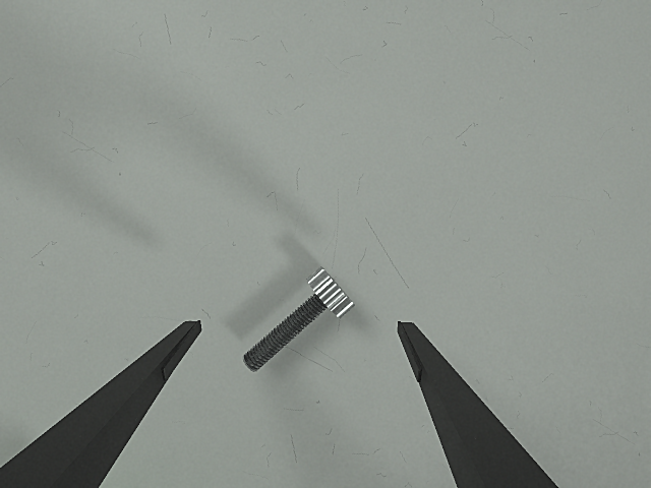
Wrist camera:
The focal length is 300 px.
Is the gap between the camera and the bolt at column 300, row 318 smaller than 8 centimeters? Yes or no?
No.

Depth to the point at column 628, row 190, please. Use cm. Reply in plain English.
I'd say 16.1 centimeters.

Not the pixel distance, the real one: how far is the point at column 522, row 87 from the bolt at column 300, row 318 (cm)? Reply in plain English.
Just about 16.2 centimeters.

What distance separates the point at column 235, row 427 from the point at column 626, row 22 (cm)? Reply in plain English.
Estimated: 29.1 centimeters.

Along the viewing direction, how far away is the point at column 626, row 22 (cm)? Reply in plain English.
The depth is 15.9 centimeters.

